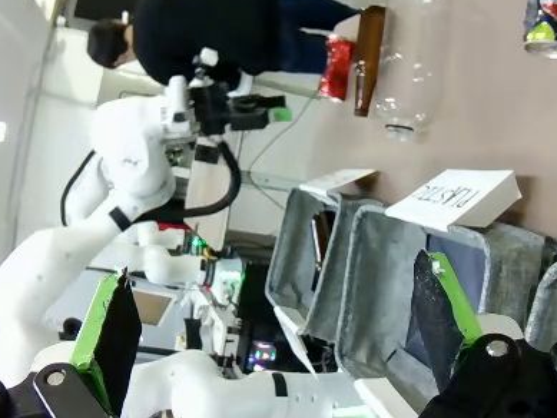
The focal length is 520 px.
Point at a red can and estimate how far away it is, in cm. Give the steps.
Pixel: (332, 86)
Opposite edges: (331, 99), (341, 38)
Size in the image = √((341 − 331)² + (99 − 38)²) = 62 px
Real size ≈ 12.7 cm
Depth = focal length × real size ÷ size in the image = 520 × 12.7 ÷ 62 = 106.5 cm
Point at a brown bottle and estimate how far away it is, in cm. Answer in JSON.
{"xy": [368, 47], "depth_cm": 86.6}
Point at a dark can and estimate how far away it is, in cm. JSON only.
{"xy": [549, 37], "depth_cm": 43.9}
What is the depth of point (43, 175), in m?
5.240
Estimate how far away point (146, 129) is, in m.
0.821
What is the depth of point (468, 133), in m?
0.613
